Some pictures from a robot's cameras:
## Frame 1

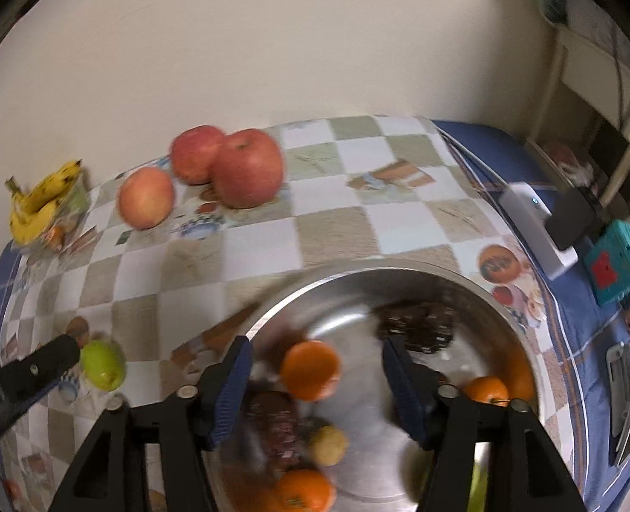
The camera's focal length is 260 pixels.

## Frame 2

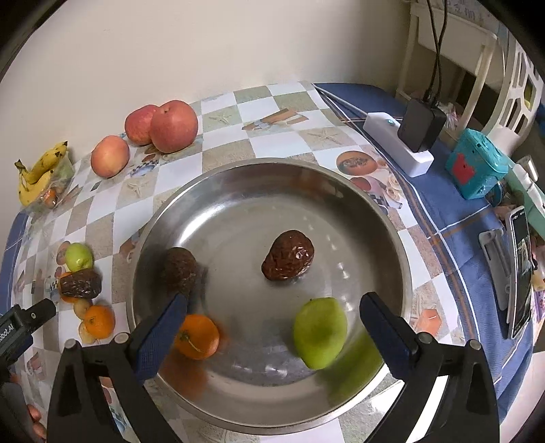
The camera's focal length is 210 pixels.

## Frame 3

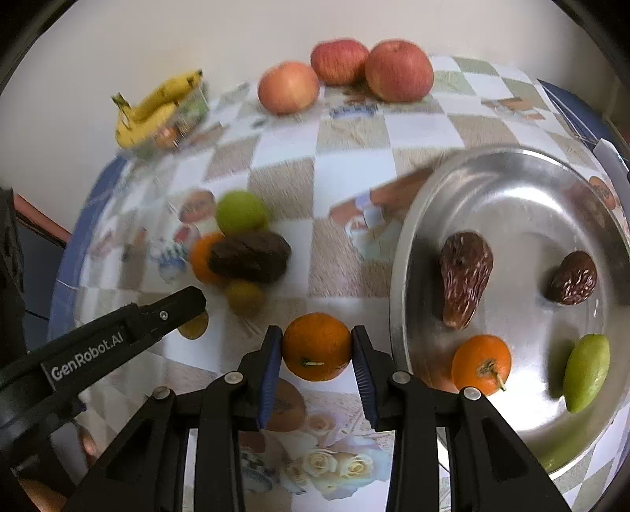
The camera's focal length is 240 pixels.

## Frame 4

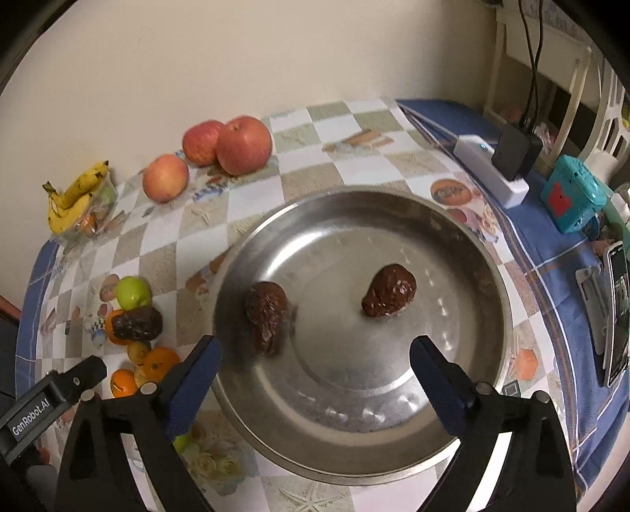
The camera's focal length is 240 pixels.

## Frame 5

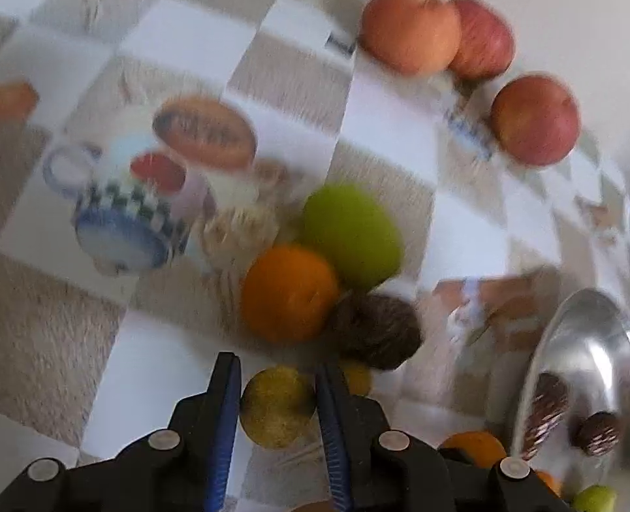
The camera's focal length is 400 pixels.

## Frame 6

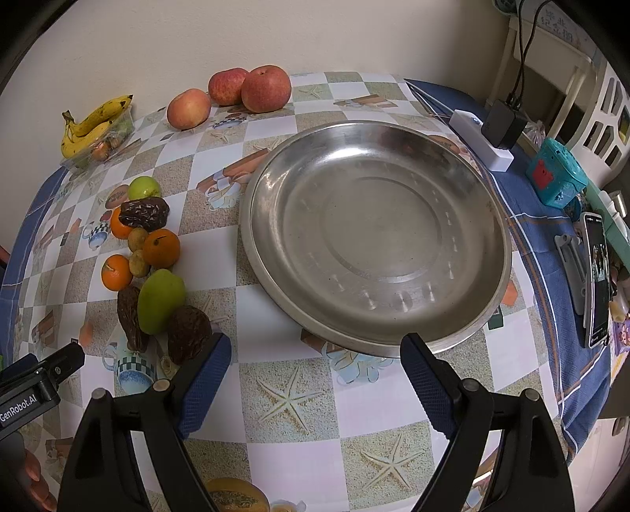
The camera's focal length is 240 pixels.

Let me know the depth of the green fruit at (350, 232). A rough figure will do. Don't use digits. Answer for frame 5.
sixteen centimetres
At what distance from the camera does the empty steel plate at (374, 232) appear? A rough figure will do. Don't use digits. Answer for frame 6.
twenty centimetres
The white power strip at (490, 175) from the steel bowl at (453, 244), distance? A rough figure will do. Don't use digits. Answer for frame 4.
fourteen centimetres
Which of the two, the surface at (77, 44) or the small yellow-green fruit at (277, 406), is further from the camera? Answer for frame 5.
the surface at (77, 44)
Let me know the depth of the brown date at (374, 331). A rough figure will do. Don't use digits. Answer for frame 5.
fourteen centimetres
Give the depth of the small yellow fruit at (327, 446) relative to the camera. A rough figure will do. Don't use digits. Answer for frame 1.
twelve centimetres
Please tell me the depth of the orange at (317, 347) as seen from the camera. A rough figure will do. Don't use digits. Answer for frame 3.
ten centimetres
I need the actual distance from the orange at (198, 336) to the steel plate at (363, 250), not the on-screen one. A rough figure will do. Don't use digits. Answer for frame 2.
fifteen centimetres
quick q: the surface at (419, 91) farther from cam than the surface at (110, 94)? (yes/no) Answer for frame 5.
yes
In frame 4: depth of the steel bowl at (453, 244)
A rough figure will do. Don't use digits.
eighteen centimetres
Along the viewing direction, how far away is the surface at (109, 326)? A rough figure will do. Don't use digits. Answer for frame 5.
fourteen centimetres
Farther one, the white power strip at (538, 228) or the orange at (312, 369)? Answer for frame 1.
the white power strip
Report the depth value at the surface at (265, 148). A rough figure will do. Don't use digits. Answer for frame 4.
twenty-six centimetres
